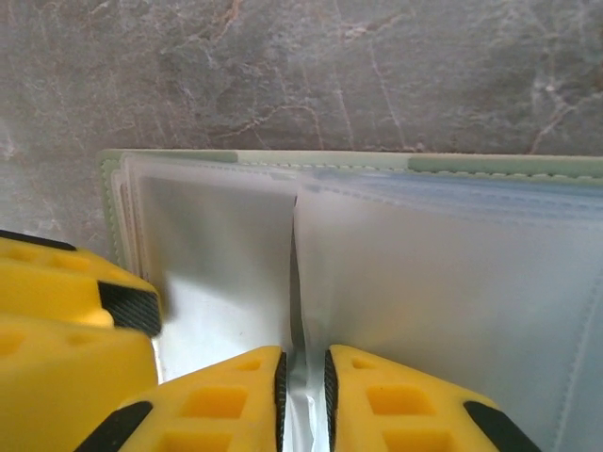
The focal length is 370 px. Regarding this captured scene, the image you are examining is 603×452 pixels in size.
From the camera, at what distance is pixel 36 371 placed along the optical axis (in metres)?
0.060

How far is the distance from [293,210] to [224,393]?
0.042m

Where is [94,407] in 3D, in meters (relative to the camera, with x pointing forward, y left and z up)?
(0.069, 0.040, -0.035)

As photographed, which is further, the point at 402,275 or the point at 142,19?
the point at 142,19

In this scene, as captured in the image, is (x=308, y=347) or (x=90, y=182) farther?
(x=90, y=182)

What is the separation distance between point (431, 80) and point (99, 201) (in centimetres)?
11.9

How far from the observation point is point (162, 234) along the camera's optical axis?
0.117 meters

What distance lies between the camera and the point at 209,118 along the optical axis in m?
0.098

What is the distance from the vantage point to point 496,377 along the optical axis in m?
0.073

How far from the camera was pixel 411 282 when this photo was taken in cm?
7.7

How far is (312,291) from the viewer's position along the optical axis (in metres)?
0.090

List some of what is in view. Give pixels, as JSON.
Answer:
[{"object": "clear sleeve leaf", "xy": [325, 281]}]

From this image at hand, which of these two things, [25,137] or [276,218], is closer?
[276,218]

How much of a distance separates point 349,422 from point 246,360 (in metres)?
0.030

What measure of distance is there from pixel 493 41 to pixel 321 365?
0.080 m

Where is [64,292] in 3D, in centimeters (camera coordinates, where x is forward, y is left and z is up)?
(9.7, 6.4, -1.8)

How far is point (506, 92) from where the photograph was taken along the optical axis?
6.4 cm

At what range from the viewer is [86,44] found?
11.4 cm
